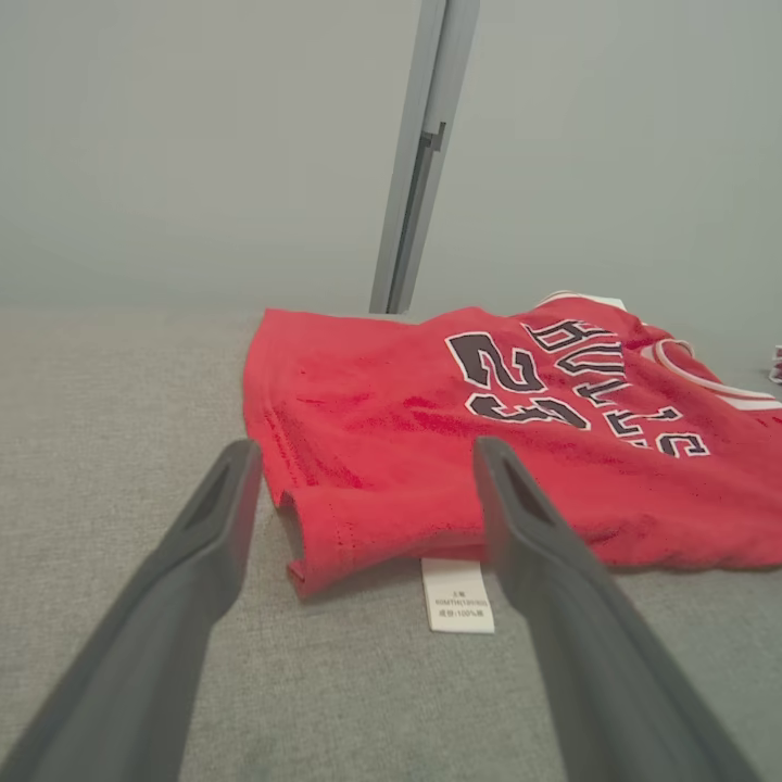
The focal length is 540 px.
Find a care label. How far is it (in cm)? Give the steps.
Position in the image: (455, 590)
Endpoints: (453, 559), (462, 632)
Span in pixels = sqrt((462 - 453)**2 + (632 - 559)**2) = 74 px
Real span ~ 2.9 cm
Distance from the camera = focal length * real span / span in pixels = 540 * 2.9 / 74 = 21.2 cm
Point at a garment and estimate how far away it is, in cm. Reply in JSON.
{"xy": [692, 476], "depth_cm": 29.1}
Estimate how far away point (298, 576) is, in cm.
19.9
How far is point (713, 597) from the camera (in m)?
0.24
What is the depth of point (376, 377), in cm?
33.0
